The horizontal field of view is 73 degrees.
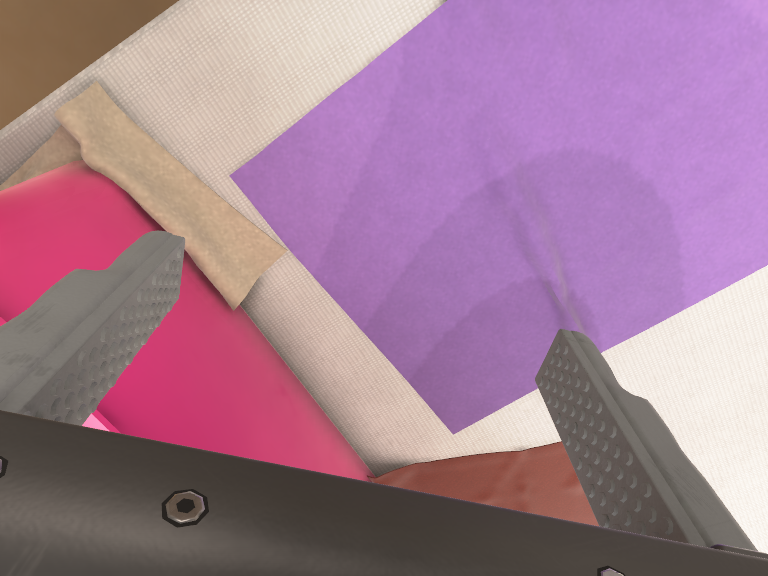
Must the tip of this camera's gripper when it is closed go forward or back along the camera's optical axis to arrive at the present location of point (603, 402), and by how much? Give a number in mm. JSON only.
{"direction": "back", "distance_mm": 29}

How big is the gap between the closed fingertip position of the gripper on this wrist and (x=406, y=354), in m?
0.360

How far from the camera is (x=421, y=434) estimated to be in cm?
55.3

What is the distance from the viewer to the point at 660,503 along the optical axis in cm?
9.8

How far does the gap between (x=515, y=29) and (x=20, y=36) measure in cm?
112.6

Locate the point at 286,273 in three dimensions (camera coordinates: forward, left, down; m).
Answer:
(0.469, 0.089, -0.013)

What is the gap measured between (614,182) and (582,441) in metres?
0.359

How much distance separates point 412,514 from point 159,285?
0.306ft

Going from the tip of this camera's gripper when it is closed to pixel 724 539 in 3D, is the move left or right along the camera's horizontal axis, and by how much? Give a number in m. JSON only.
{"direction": "right", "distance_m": 0.064}

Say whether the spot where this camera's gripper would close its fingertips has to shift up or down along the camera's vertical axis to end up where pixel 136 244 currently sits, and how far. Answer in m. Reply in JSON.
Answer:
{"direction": "up", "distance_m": 0.018}

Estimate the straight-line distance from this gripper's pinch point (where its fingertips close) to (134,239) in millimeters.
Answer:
294

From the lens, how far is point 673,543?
0.070 m

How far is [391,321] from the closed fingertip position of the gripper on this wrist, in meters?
0.339

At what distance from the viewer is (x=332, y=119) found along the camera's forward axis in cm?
40.9

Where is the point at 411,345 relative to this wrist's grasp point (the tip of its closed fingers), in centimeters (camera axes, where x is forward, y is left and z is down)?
(35.0, -3.0, 4.9)

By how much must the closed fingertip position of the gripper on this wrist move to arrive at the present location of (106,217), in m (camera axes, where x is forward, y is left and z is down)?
(0.210, 0.192, -0.057)

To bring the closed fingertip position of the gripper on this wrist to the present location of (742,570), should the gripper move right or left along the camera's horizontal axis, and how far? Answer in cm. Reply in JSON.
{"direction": "right", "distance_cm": 5.1}

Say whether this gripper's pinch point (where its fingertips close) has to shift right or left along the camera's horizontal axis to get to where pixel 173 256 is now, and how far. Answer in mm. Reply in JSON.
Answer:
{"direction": "left", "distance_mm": 51}

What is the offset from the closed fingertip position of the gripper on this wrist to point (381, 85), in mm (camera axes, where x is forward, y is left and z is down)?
(245, -1, -164)

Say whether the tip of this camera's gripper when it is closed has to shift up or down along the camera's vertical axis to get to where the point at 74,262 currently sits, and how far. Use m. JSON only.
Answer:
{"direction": "up", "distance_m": 0.023}
